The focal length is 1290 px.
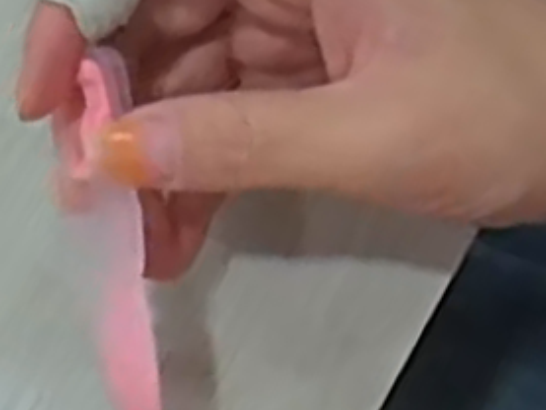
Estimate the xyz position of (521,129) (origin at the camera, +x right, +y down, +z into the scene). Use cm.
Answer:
(4.6, -1.4, 24.3)

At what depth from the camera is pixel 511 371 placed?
40.4 centimetres

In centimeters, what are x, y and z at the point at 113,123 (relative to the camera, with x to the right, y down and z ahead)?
(-3.1, -1.6, 24.8)

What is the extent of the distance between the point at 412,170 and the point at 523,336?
0.189 metres

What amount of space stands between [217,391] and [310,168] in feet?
0.238

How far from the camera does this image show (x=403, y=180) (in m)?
0.241

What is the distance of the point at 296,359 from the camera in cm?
29.4

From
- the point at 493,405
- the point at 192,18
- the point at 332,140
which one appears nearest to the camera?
the point at 332,140

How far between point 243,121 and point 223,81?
4.3 centimetres

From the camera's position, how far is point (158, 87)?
278 millimetres

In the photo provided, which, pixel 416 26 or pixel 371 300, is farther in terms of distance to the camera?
pixel 371 300

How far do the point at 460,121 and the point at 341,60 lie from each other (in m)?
0.028

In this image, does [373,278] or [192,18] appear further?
[373,278]

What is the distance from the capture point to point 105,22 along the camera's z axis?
24.9 centimetres

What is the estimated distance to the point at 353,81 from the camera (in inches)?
9.67

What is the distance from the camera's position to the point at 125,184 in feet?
0.817

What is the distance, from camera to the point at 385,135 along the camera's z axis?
23.9 centimetres

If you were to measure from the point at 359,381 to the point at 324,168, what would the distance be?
0.229ft

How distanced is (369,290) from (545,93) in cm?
7.1

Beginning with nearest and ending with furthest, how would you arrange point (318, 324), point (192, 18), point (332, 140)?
point (332, 140) → point (192, 18) → point (318, 324)

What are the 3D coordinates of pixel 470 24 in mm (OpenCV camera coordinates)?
(37, -34, 247)

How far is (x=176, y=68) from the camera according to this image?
0.278 m
